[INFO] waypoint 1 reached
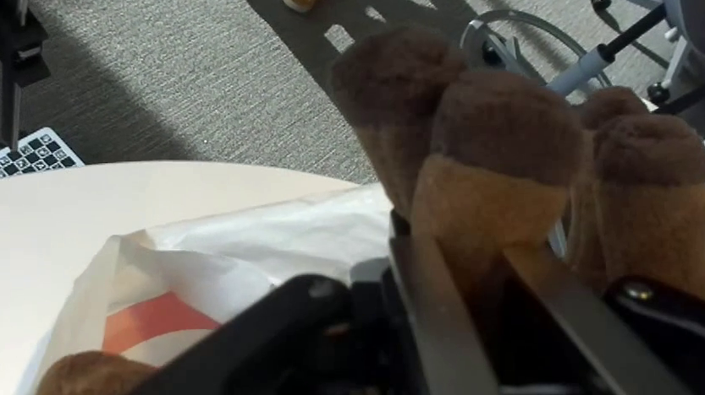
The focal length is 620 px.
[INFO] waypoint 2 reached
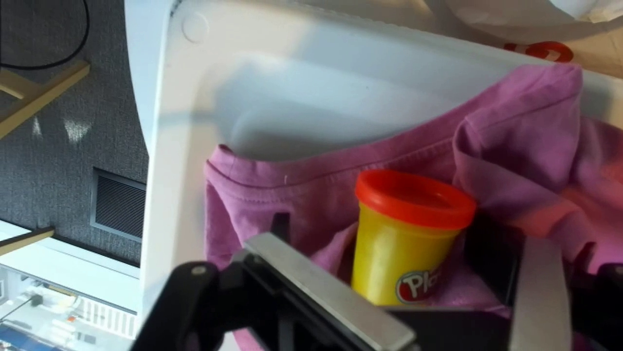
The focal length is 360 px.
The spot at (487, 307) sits 0.143 m from the camera.
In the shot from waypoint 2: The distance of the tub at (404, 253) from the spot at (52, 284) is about 1.767 m.
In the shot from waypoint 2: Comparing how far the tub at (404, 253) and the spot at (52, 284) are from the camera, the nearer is the tub at (404, 253).
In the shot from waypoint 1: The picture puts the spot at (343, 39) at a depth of 1.593 m.
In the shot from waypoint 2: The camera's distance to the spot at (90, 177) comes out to 1.294 m.
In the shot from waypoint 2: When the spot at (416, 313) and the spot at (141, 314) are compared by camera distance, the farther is the spot at (141, 314).
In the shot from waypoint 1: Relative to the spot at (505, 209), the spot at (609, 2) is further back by 2.106 m.
